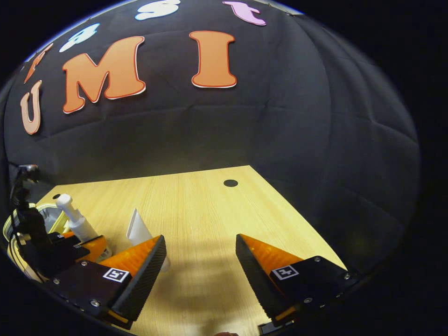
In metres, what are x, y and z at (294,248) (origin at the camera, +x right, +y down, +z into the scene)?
(0.167, 0.195, 0.260)

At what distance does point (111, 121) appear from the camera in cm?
40.6

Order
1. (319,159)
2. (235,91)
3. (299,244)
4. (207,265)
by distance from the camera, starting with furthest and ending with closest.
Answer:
(319,159) > (235,91) > (299,244) > (207,265)

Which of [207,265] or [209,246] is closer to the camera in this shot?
[207,265]

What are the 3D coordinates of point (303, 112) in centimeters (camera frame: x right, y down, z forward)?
(34.4, -26.0, 53.3)

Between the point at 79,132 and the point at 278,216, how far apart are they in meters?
0.767

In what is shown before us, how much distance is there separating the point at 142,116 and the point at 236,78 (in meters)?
0.375

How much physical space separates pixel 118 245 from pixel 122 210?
0.150 metres

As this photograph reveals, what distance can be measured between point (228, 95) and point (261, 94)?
5.75 inches

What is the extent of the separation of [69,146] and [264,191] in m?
0.813

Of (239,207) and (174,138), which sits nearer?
(239,207)

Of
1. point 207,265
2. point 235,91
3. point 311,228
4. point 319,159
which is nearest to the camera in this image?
point 207,265

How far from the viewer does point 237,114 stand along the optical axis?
21.68 inches

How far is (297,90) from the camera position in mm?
499

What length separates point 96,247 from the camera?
0.506 feet

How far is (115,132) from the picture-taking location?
0.434m

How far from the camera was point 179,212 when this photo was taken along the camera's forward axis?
1.267 feet

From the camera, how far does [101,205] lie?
373 mm

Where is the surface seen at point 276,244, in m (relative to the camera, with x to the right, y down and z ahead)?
(0.125, 0.187, 0.279)

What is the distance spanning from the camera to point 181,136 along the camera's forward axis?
0.534 meters

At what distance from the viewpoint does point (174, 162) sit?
0.588 m

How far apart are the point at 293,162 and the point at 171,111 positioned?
56.2cm
